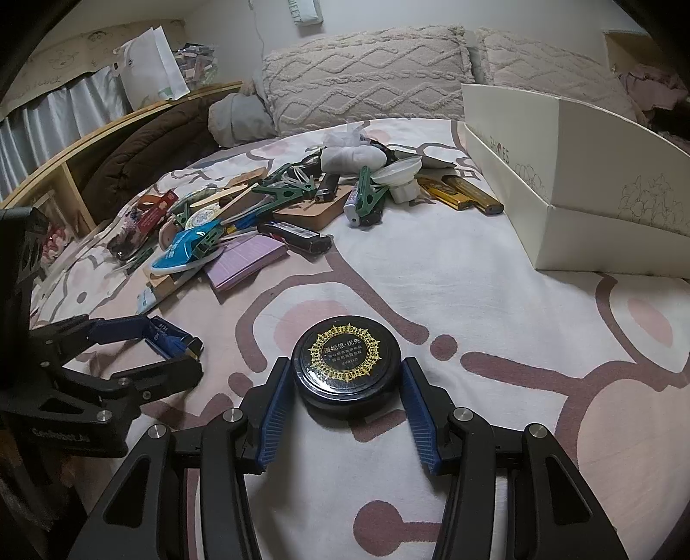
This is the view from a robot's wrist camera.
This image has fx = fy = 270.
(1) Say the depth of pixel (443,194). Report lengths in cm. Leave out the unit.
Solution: 22.6
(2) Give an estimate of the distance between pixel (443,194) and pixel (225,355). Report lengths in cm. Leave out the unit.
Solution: 22.4
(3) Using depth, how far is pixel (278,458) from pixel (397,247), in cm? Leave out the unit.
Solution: 15.4
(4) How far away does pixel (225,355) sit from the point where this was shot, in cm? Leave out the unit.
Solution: 13.9
